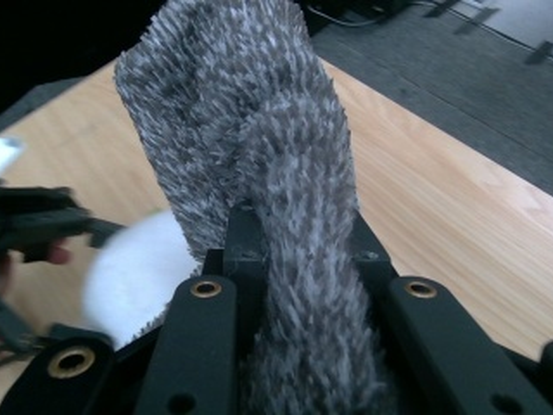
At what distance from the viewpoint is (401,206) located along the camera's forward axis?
338 millimetres

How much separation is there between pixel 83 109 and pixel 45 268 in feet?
0.629

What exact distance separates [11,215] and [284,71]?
212 mm

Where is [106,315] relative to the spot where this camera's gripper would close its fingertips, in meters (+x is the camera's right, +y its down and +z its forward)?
(-0.099, 0.054, 0.093)

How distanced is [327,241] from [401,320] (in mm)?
21

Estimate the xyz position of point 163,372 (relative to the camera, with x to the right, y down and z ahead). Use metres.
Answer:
(-0.016, 0.023, 0.051)

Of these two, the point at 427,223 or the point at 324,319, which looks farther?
the point at 427,223

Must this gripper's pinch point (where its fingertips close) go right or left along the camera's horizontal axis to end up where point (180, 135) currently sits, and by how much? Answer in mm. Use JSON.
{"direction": "left", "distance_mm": 36}

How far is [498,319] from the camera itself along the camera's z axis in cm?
28.8

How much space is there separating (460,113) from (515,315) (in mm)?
1083

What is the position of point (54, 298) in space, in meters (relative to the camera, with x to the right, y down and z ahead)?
(-0.191, 0.078, 0.313)

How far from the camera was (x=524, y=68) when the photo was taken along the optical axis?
1293 millimetres

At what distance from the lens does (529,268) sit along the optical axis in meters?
0.305

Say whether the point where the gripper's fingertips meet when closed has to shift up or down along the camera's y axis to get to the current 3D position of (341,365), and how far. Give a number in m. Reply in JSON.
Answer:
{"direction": "down", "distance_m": 0.022}

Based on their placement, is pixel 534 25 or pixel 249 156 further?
pixel 534 25

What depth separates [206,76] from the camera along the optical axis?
0.115 m

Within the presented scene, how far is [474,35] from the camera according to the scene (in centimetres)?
138.4

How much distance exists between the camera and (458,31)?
1399 mm

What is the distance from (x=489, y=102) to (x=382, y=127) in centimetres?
105.6

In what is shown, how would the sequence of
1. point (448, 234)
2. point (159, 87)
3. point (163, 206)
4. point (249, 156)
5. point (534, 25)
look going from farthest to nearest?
point (534, 25), point (163, 206), point (448, 234), point (159, 87), point (249, 156)

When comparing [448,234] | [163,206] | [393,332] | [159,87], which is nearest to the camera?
[393,332]

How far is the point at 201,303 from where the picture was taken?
67 millimetres

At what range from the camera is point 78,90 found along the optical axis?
0.434m

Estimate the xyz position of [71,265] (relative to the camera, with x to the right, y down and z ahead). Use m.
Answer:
(-0.183, 0.052, 0.327)

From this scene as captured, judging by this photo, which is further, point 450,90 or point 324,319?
point 450,90

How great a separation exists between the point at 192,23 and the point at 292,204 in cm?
7.7

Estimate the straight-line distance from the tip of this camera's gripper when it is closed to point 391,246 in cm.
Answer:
22.9
